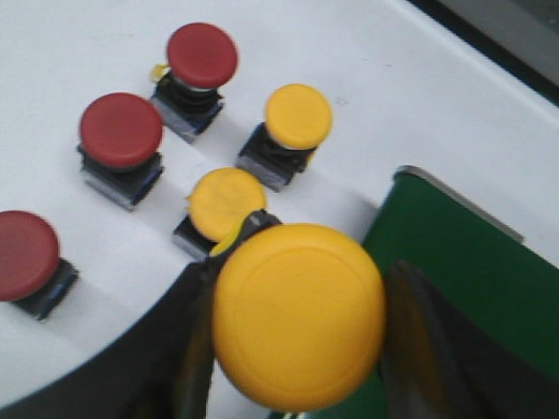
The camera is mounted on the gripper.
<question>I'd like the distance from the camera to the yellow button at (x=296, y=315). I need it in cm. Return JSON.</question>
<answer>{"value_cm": 11.1}</answer>
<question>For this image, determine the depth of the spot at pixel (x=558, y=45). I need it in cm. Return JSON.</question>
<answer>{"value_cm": 38.3}</answer>
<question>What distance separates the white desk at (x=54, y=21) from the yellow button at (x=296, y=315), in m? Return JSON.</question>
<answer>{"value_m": 0.309}</answer>
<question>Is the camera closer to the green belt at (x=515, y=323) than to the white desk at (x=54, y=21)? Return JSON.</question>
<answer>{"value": true}</answer>
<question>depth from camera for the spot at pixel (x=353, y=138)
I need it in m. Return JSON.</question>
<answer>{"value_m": 0.372}</answer>
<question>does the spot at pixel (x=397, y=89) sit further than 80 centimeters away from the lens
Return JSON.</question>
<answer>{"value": false}</answer>
